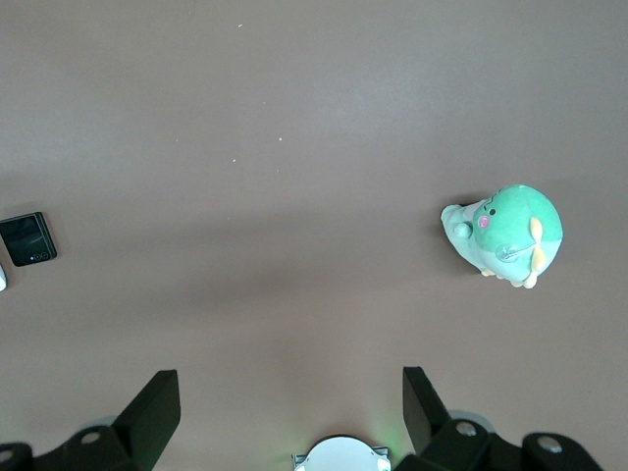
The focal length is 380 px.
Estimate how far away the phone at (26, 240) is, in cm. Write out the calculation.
True size ≈ 8.3 cm
Endpoints: (18, 216), (35, 262)
Size in the image = √((35 − 18)² + (262 − 216)²) = 49 px
Depth = focal length × true size / size in the image = 380 × 8.3 / 49 = 64.4 cm
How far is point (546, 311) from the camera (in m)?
0.658
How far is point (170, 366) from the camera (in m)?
0.703
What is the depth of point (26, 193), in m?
0.638
